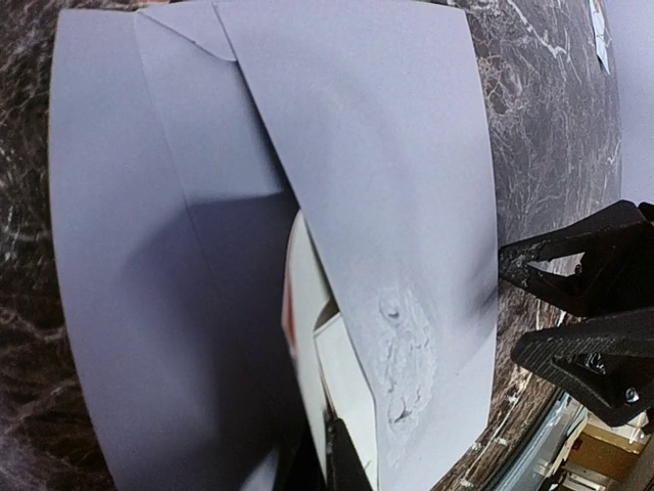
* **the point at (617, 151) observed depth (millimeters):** 389
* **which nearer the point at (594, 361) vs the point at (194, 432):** point at (194, 432)
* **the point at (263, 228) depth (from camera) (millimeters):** 76
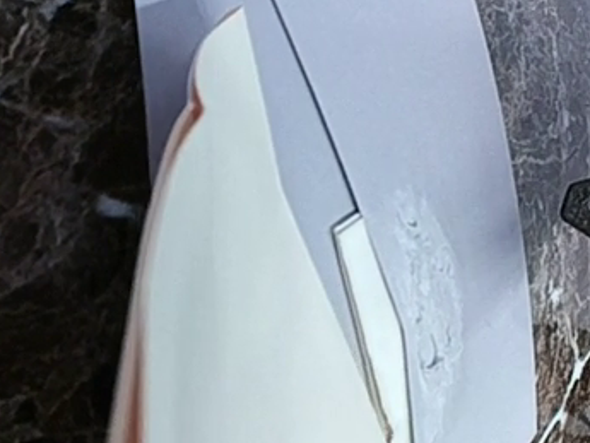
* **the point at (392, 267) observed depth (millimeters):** 153
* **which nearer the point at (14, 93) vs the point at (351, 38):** point at (14, 93)
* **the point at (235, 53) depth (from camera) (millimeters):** 111
